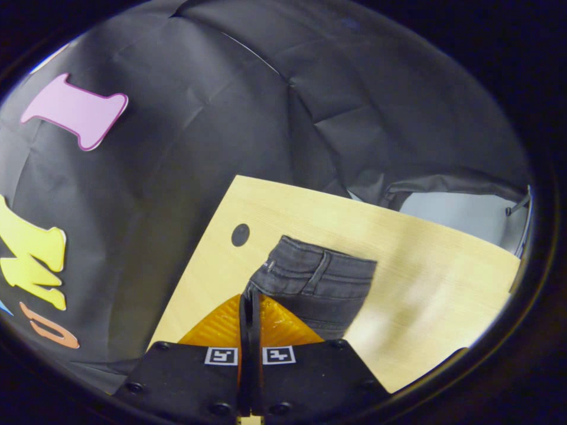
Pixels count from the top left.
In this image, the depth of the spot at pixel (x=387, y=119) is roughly 0.572 m.
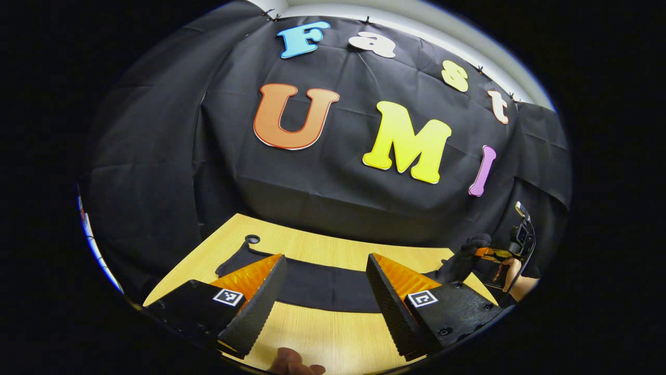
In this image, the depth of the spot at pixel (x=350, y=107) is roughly 0.533 m.
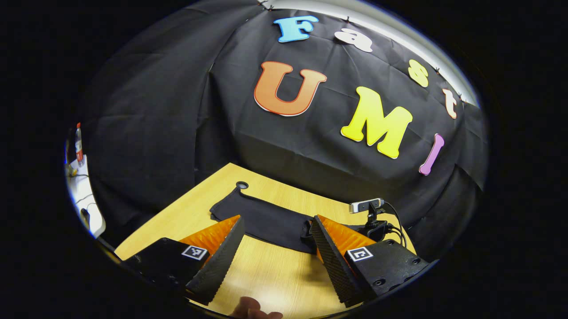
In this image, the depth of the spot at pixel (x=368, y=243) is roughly 0.077 m.
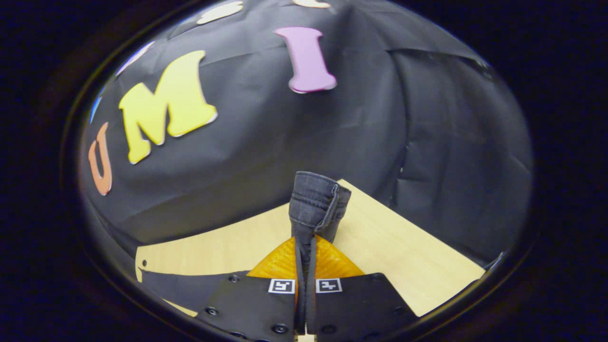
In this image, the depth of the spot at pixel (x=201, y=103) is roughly 0.264 m.
